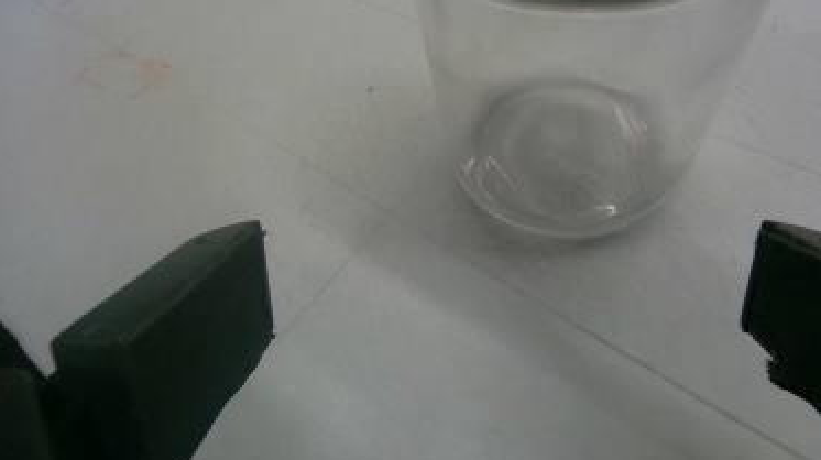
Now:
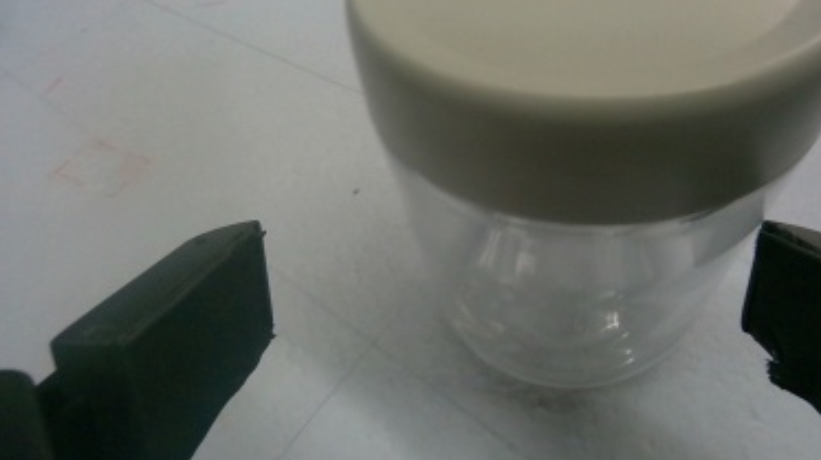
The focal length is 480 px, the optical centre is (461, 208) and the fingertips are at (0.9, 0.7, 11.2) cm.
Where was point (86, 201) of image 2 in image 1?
[110, 102]
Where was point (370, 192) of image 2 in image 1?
[384, 90]
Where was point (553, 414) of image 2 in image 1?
[556, 266]
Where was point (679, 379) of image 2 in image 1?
[669, 236]
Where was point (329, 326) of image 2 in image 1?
[349, 201]
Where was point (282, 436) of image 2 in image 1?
[311, 289]
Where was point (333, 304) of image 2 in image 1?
[352, 183]
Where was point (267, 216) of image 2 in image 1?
[286, 111]
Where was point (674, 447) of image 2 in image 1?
[663, 287]
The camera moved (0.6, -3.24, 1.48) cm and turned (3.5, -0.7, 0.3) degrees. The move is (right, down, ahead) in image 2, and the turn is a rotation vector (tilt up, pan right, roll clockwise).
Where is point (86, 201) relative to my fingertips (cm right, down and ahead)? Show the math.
Same point in image 1: (110, 102)
Lens distortion: small
Corrected for the turn = (110, 102) rotated by (-3.5, 0.7, -0.3) degrees = (122, 135)
Parallax in y = 135 - 201 = -66 px
Pixels from centre = 135 - 208 = -73 px
Depth = (focal length · move down - pixels from centre · move ahead) / parallax = (480 · (-3.24) - (-73) · 1.48) / (-66) = (-1555.2 - (-108.04)) / (-66) = -1447.16 / (-66) = 21.9 cm
Right of the camera ≈ -17.3 cm
Down from the camera ≈ -0.3 cm
Offset = (right, down, depth) - fingertips = (-17.3, -0.3, 21.9) - (0.9, 0.7, 11.2) = (-18.2, -1.0, 10.7) cm
If I closed now, would that point be between the fingertips? no
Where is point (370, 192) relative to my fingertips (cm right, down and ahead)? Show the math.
Same point in image 1: (384, 90)
Lens distortion: small
Corrected for the turn = (384, 90) rotated by (-3.5, 0.7, -0.3) degrees = (390, 121)
Parallax in y = 121 - 192 = -71 px
Pixels from centre = 121 - 208 = -87 px
Depth = (focal length · move down - pixels from centre · move ahead) / parallax = (480 · (-3.24) - (-87) · 1.48) / (-71) = (-1555.2 - (-128.76)) / (-71) = -1426.44 / (-71) = 20.1 cm
Right of the camera = (x - centre x) · depth / focal length = (370 - 461) · 20.1 / 480 = -3.8 cm
Down from the camera = (y - centre y) · depth / focal length = (192 - 208) · 20.1 / 480 = -0.7 cm
Offset = (right, down, depth) - fingertips = (-3.8, -0.7, 20.1) - (0.9, 0.7, 11.2) = (-4.7, -1.4, 8.9) cm
If I closed now, would that point be between the fingertips? no
